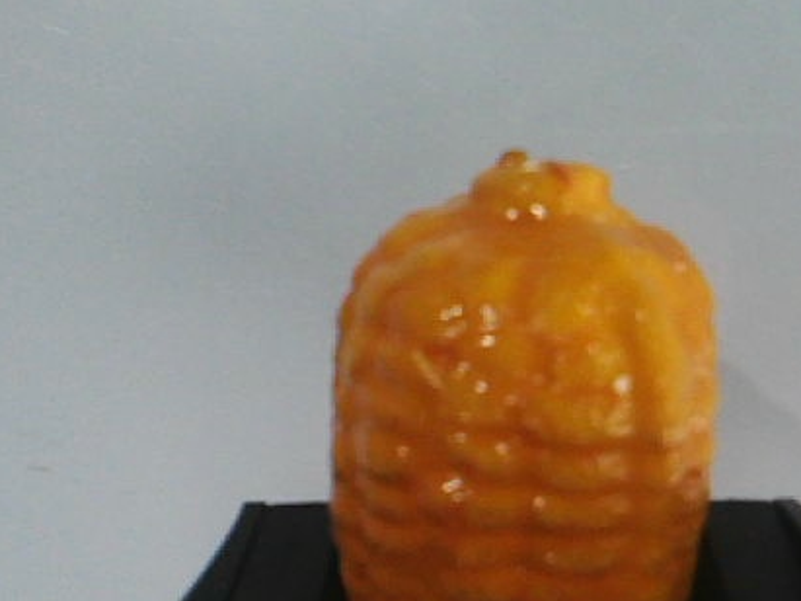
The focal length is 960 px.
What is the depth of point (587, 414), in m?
0.087
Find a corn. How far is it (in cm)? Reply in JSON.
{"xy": [525, 389], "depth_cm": 8.7}
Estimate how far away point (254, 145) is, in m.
0.177
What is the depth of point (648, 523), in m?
0.092
